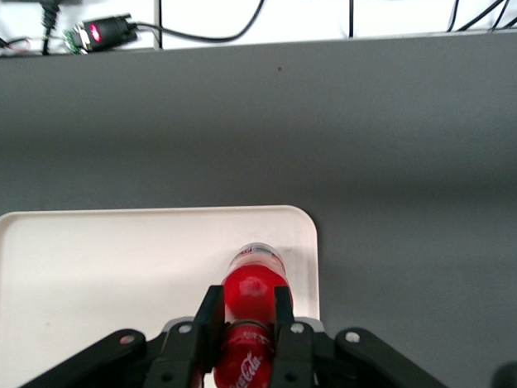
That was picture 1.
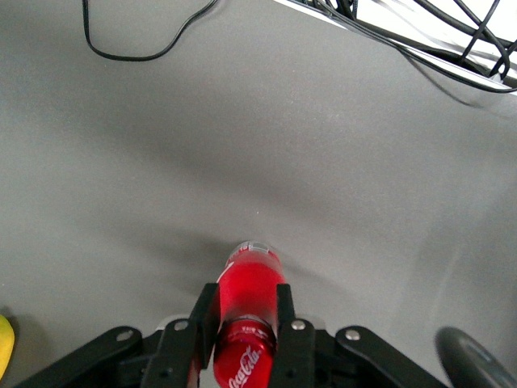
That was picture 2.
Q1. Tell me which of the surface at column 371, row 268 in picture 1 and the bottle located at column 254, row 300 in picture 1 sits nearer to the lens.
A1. The bottle located at column 254, row 300 in picture 1

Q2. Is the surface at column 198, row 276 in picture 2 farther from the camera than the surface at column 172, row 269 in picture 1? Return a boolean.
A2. False

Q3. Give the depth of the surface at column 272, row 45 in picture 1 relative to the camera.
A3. 15 inches

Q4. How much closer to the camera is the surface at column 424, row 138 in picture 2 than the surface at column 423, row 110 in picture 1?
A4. 2 inches

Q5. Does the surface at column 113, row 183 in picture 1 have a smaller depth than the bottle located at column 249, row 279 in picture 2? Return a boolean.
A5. False

